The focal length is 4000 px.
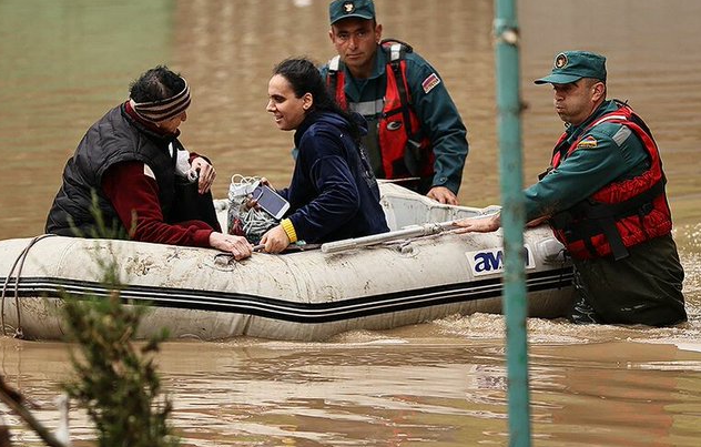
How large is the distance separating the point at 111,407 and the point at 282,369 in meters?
6.04

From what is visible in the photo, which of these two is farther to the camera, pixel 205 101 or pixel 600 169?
pixel 205 101

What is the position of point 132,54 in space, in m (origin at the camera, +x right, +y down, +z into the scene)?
(-1.66, -1.28, 30.46)

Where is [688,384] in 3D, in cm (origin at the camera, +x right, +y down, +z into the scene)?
(116, 55, 1383)

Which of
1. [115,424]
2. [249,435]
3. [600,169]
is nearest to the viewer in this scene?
[115,424]

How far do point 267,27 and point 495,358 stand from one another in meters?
18.6

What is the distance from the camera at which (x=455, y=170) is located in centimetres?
1843

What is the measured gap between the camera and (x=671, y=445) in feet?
40.3

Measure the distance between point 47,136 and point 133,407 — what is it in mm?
15581

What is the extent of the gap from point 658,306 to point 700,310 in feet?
2.71

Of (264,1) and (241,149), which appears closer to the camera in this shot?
(241,149)

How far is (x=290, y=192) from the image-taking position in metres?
16.7

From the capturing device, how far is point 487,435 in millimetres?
12613

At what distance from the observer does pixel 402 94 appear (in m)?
18.4

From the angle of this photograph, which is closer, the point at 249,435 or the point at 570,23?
the point at 249,435

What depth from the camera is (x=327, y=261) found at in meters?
16.0

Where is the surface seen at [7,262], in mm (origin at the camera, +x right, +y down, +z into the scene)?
(-1369, 155, 15953)

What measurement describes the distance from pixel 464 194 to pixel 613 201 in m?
5.22

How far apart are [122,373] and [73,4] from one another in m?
27.3

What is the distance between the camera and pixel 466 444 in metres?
12.4

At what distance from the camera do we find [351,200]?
53.3 feet

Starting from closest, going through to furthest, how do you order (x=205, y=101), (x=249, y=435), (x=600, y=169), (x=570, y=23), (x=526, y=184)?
(x=249, y=435)
(x=600, y=169)
(x=526, y=184)
(x=205, y=101)
(x=570, y=23)

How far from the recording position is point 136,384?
865cm
